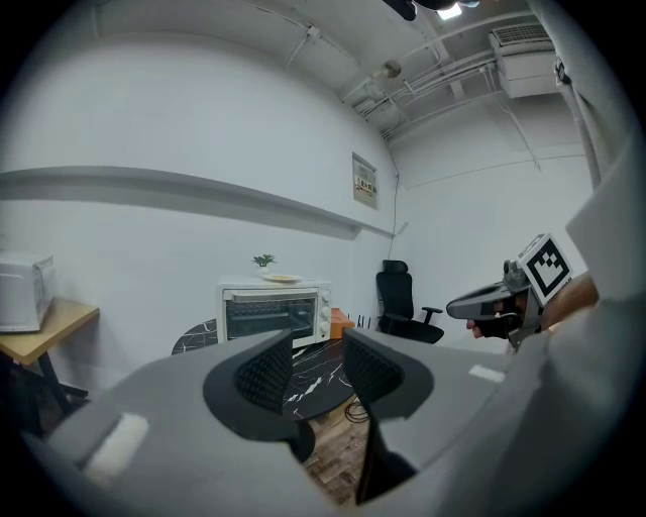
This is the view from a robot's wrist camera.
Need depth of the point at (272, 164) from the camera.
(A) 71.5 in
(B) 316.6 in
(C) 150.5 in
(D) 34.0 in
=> D
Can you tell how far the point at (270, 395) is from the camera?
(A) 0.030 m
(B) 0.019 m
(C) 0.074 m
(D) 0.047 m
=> C
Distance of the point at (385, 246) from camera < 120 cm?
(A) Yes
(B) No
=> B
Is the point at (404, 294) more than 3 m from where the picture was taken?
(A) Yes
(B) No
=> B
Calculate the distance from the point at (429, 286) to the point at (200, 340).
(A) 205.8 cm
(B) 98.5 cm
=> A
